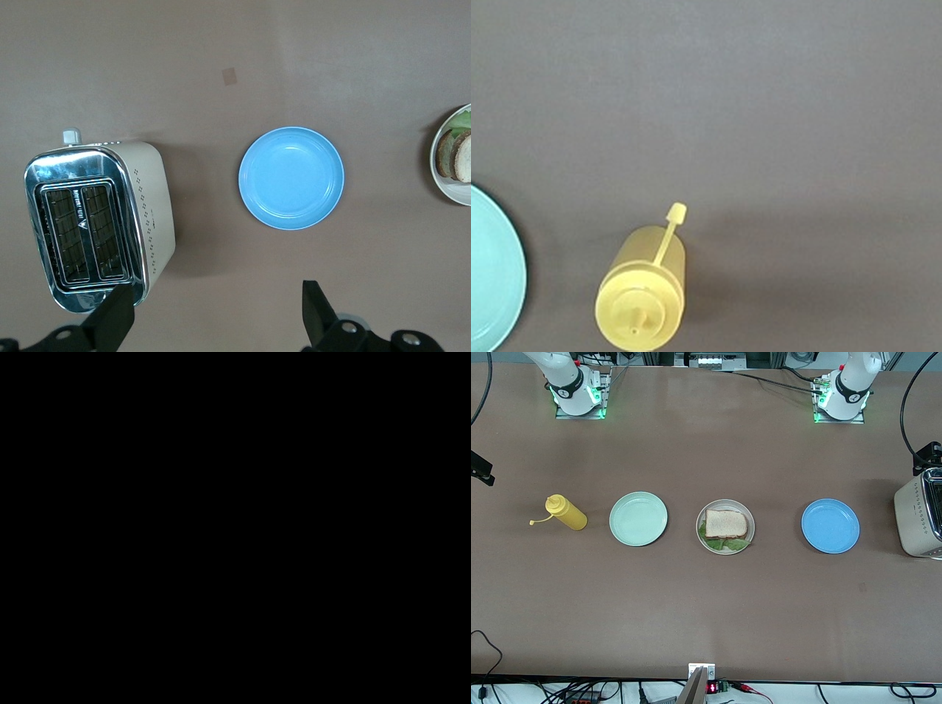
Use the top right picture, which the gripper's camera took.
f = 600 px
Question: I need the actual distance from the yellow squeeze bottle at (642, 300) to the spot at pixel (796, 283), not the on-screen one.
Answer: Approximately 0.219 metres.

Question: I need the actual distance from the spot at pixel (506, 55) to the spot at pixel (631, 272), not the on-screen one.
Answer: Approximately 0.272 metres.

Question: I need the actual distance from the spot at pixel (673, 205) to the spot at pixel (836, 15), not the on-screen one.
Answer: Approximately 0.237 metres.

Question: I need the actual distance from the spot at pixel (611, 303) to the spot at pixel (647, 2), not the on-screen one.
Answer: Approximately 0.292 metres.

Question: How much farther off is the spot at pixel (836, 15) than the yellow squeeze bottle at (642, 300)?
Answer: Approximately 0.150 metres.

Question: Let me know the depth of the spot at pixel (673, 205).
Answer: Approximately 0.578 metres.

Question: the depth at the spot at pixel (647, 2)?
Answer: Approximately 0.560 metres.

